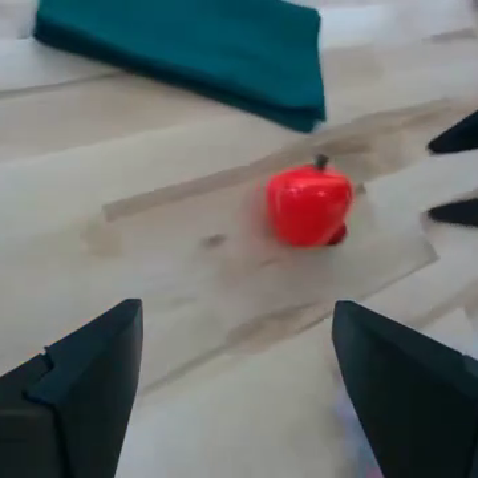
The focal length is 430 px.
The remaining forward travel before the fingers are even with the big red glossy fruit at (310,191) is 18 cm.
